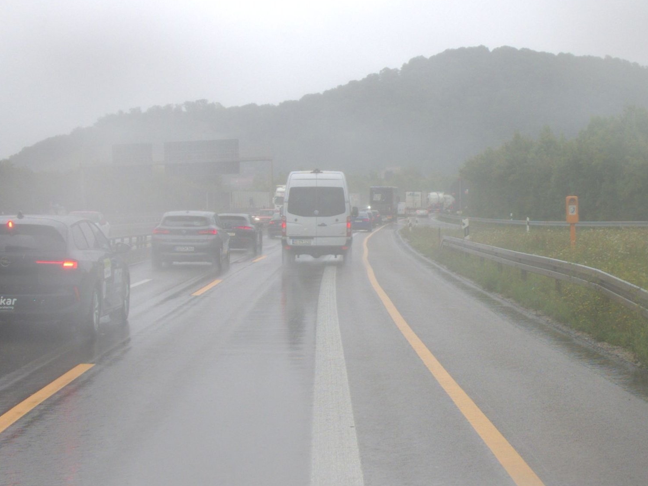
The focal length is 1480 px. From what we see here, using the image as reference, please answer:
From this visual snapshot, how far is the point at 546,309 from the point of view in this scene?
23961mm

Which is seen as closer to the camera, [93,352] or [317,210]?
[93,352]

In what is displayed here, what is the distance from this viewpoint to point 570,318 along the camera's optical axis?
21.3 metres

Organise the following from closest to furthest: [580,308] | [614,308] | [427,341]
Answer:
[427,341], [614,308], [580,308]

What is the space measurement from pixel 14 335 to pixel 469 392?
6.05 metres

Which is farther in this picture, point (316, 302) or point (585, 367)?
point (316, 302)

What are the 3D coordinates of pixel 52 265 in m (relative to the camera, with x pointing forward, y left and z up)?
(16.16, 2.95, -0.25)

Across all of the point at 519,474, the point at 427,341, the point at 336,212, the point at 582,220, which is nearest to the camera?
the point at 519,474

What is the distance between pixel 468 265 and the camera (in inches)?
1519

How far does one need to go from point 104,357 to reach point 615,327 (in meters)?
6.35

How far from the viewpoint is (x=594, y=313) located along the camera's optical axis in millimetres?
19158

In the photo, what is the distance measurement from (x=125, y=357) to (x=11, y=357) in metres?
1.22

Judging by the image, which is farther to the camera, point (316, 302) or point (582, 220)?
point (582, 220)

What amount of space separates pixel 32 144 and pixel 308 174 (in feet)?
79.8

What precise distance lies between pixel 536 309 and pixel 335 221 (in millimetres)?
16701

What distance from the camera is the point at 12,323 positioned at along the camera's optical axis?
1613 centimetres

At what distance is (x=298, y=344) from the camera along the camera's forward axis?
40.2 meters

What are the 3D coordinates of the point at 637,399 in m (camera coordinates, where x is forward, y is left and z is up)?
(11.94, -2.53, -1.25)

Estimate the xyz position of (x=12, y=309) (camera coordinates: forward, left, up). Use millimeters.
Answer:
(16016, 3354, -712)

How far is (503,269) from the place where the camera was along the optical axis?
29.8 meters

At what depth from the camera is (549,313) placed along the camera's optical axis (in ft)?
73.9

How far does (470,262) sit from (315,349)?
4.90 metres

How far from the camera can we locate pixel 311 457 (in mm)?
9075
